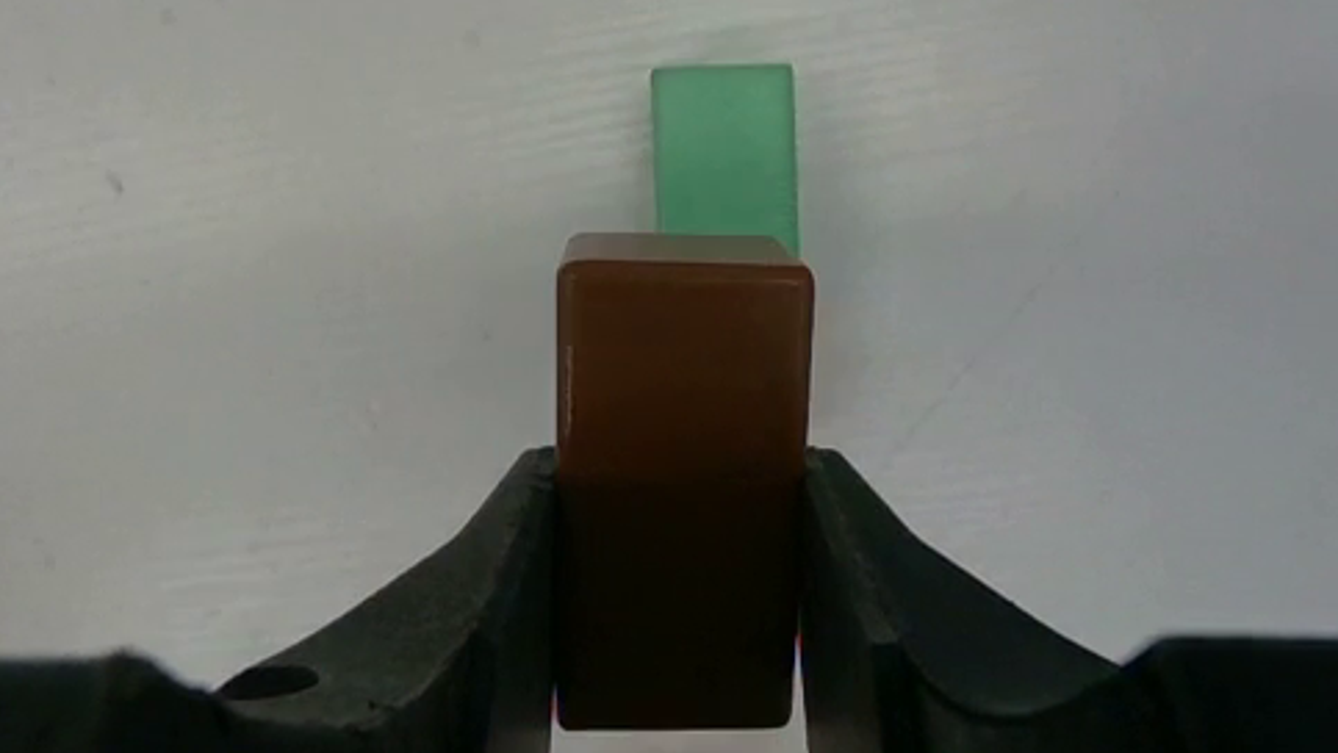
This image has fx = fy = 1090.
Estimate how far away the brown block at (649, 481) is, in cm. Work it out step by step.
True span ~ 2.9 cm
Edges: (559, 481), (800, 483)
Apparent span = sqrt((800 - 559)**2 + (483 - 481)**2) = 241 px
Distance from the camera = focal length * true span / apparent span = 1090 * 2.9 / 241 = 13.1 cm
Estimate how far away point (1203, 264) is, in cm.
26.1
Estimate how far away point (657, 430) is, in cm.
12.8
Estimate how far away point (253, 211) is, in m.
0.253
